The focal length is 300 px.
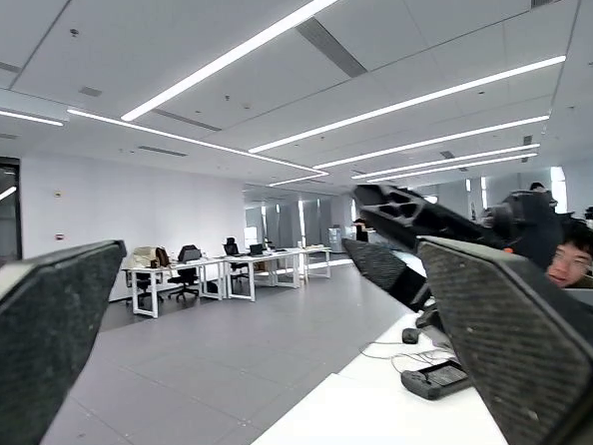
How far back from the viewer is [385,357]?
816 millimetres

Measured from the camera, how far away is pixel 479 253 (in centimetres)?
6.7

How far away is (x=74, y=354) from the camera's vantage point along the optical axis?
0.07 metres

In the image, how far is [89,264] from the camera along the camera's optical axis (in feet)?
0.24

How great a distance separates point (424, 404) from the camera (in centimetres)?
59.2

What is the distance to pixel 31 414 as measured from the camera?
0.174ft

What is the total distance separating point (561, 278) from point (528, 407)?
1222 mm

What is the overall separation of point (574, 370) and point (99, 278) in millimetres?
100

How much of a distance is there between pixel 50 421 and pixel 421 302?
170 millimetres

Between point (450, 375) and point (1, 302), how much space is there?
2.613ft

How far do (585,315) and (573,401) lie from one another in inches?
0.56

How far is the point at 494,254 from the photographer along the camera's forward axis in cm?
6.6

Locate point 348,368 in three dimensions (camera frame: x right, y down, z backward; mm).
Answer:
(139, 388, -776)

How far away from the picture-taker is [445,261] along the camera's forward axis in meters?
0.08

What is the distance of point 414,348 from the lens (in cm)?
86.3

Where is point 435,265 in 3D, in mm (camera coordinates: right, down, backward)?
(39, 12, -83)

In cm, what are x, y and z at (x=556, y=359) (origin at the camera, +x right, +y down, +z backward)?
(4.2, 2.2, -4.7)
